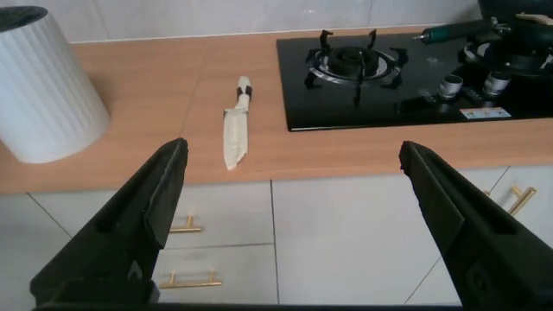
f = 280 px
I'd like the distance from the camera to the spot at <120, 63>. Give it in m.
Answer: About 0.715 meters
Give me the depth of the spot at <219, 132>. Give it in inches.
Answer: About 20.0 inches
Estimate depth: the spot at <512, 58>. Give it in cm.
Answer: About 59.4 centimeters
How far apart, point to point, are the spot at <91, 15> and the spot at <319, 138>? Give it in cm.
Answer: About 80.7 centimeters
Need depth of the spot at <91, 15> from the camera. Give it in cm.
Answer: About 83.1 centimeters
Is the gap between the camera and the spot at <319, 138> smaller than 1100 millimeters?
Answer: Yes
